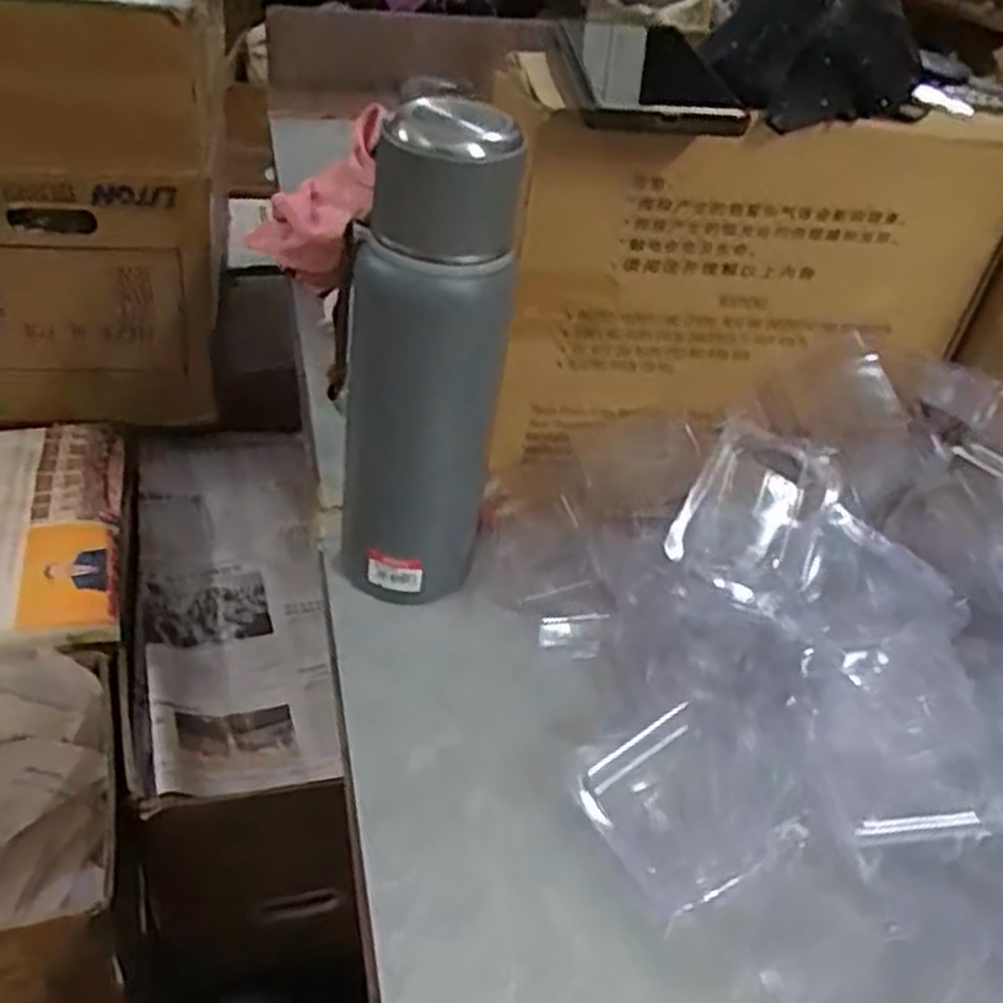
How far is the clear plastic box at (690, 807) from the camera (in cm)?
45.0
